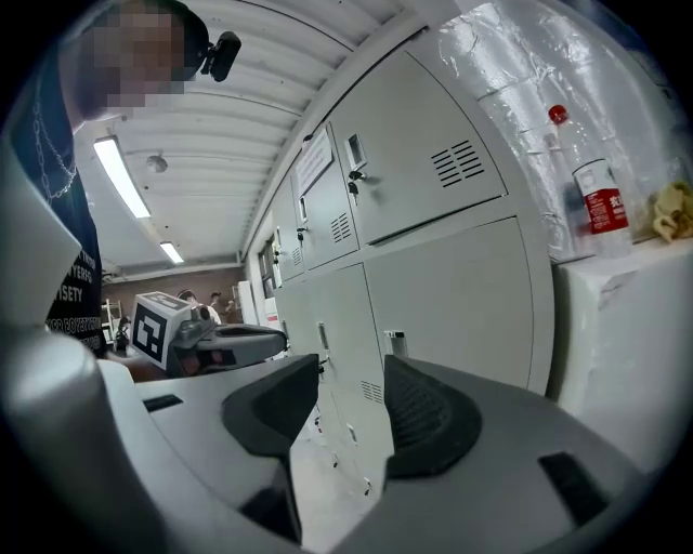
Report the depth value at the point at (x=252, y=227). 2831 mm
Report the depth value at the point at (x=394, y=291). 309 mm
Report the depth value at the point at (x=391, y=194). 280 mm
Report the depth value at the point at (x=298, y=185). 564 mm
Report the depth value at the point at (x=286, y=162). 1481 mm
Report the depth value at the point at (x=238, y=194). 2023 mm
Estimate the camera's range to the point at (x=313, y=197). 495 mm
Now find how far the point at (x=313, y=197) is from the point at (x=394, y=291). 398 mm
